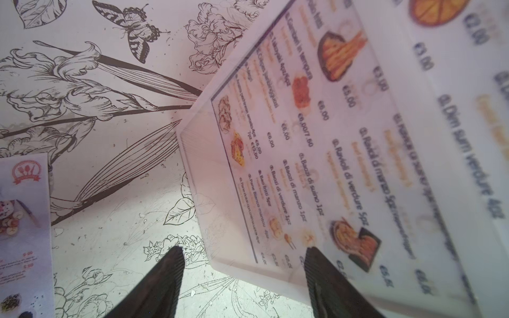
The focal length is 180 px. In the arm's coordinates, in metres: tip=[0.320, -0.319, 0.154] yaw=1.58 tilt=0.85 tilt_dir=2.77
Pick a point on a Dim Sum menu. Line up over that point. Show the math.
Dim Sum menu: at (330, 138)
Where the gripper would land: (205, 234)
Gap right in the image ~ 0.026 m
Gap up in the image ~ 0.053 m
Image right, in the arm's axes = (cos(yaw), sin(yaw)) = (cos(1.58), sin(1.58)) = (-0.009, 1.000)
Image up, in the arm's axes = (-sin(yaw), cos(yaw)) = (-1.000, -0.009)
Move = gap right * image right + gap up * image up = 0.026 * (-0.009, 1.000) + 0.053 * (-1.000, -0.009) = (-0.053, 0.026) m
Target = tip + move = (0.320, -0.319) + (-0.053, 0.026) = (0.267, -0.293) m
Distance to move = sqrt((-0.053)**2 + 0.026**2) = 0.059 m
Already lined up (within 0.02 m)? 0.059 >= 0.02, so no
